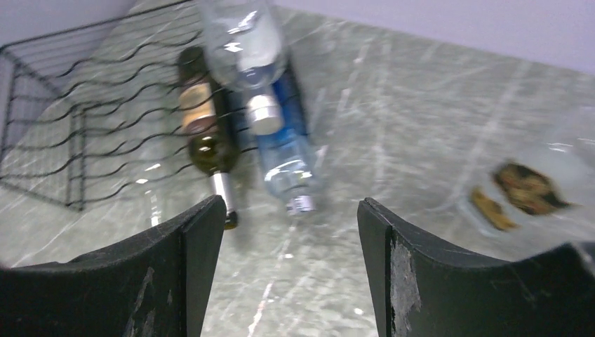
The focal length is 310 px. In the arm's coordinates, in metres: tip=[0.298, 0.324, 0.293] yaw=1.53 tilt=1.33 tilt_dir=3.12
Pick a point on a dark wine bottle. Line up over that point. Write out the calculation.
Dark wine bottle: pixel (213, 151)
Where the gripper would land: (314, 275)
Error right in the picture ≈ -0.130 m
Error up in the picture ≈ 0.150 m
Picture right, in the arm's axes = (cos(yaw), sin(yaw)) = (cos(1.53), sin(1.53)) = (0.041, 0.999)
Picture up, in the arm's axes = (-sin(yaw), cos(yaw)) = (-0.999, 0.041)
Move = error right · picture right + error up · picture up = -0.130 · (0.041, 0.999) + 0.150 · (-0.999, 0.041) = (-0.155, -0.124) m
Goal = tip + move = (0.298, 0.324) + (-0.155, -0.124) = (0.143, 0.200) m
Distance to move = √((-0.155)² + (-0.124)²) = 0.198 m
Lined up to begin with (within 0.02 m)? 0.198 ≥ 0.02, so no
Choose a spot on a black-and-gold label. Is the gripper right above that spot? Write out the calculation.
Black-and-gold label: pixel (527, 187)
Where the gripper would land: (314, 275)
Error right in the picture ≈ 0.213 m
Error up in the picture ≈ 0.062 m
Picture right, in the arm's axes = (cos(yaw), sin(yaw)) = (cos(1.53), sin(1.53)) = (0.041, 0.999)
Picture up, in the arm's axes = (-sin(yaw), cos(yaw)) = (-0.999, 0.041)
Move = error right · picture right + error up · picture up = 0.213 · (0.041, 0.999) + 0.062 · (-0.999, 0.041) = (-0.053, 0.215) m
Goal = tip + move = (0.298, 0.324) + (-0.053, 0.215) = (0.245, 0.539) m
Distance to move = √((-0.053)² + 0.215²) = 0.221 m
Lined up (within 0.02 m)? 0.221 ≥ 0.02, so no
